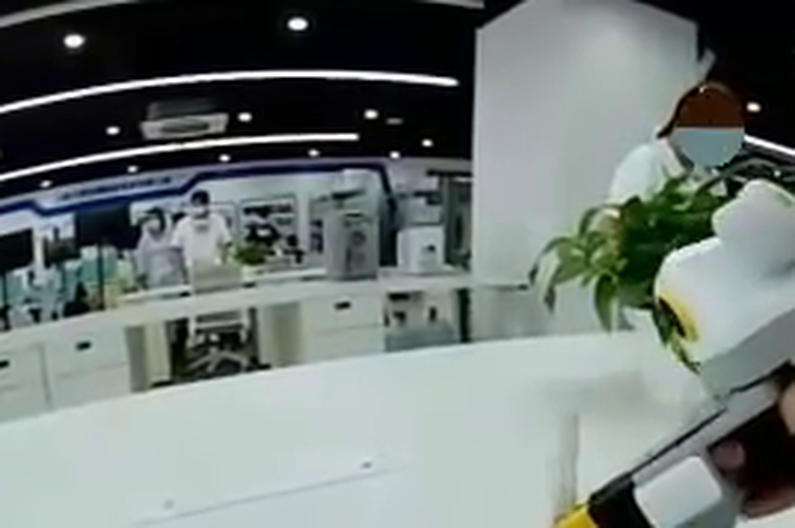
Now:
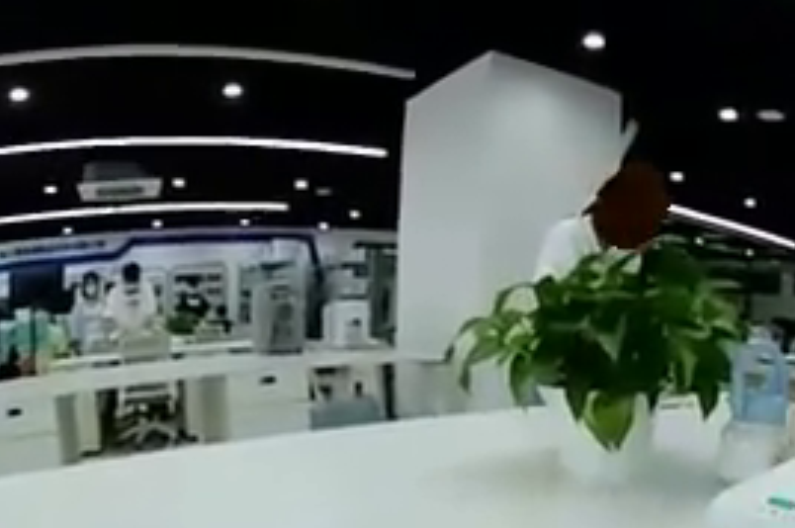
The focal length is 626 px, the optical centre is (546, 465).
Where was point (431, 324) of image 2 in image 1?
[508, 250]
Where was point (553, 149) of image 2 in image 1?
[628, 77]
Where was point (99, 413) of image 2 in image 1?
[169, 344]
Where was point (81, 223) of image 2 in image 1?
[146, 161]
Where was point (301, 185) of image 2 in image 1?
[371, 115]
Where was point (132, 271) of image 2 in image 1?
[200, 203]
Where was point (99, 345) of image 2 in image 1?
[168, 278]
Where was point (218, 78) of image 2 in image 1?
[282, 13]
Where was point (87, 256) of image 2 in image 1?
[153, 193]
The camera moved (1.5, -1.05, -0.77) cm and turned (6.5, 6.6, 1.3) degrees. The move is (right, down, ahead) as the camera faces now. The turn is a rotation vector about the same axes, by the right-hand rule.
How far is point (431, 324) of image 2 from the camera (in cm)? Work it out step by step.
Match in image 1: (508, 250)
Lens distortion: too large to triangulate
Estimated depth ≈ 337.1 cm
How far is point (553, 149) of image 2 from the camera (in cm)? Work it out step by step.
Match in image 1: (628, 77)
Lens distortion: too large to triangulate
Estimated depth ≈ 305.2 cm
